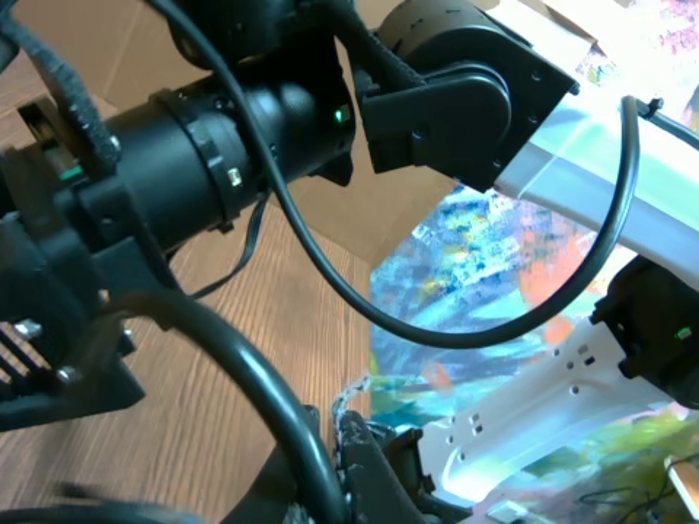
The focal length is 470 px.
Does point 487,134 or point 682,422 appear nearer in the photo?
point 487,134

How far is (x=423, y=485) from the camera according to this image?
403 millimetres

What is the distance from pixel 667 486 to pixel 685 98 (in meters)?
1.066

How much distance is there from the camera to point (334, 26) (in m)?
0.179

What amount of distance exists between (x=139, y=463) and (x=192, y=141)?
0.377 m

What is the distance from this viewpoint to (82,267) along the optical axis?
12.6 cm

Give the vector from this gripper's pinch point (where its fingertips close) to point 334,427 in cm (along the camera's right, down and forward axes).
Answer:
(-1.7, 18.0, 51.6)

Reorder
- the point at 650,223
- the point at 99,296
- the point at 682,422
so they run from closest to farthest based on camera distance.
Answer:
the point at 99,296 < the point at 650,223 < the point at 682,422

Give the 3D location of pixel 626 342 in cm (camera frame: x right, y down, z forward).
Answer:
(18.8, 5.5, 32.6)

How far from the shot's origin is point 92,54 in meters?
0.759

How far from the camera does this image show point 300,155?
204 millimetres

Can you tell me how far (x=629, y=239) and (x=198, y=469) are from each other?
42.9 cm

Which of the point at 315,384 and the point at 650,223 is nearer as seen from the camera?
the point at 650,223

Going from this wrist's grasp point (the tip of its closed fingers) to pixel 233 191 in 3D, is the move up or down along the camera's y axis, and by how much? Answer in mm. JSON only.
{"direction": "up", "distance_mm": 62}

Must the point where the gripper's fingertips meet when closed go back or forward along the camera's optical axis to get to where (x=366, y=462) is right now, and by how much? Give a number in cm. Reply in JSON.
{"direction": "back", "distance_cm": 2.6}

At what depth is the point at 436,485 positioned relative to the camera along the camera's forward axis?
39.2 centimetres

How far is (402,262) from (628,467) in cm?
95.3

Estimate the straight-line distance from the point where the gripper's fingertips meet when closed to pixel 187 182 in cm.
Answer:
11.8

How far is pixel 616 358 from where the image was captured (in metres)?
0.326

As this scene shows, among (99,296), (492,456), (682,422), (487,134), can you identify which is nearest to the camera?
(99,296)

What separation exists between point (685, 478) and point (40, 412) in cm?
157.2

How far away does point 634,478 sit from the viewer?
136.3cm

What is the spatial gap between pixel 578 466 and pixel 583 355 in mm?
1237

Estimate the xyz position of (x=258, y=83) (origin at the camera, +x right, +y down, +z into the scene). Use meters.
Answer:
(-0.037, -0.073, 0.192)

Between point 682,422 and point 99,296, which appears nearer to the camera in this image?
point 99,296

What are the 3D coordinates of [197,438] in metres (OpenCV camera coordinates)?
(-0.160, 0.185, 0.489)

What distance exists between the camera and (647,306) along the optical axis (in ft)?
1.042
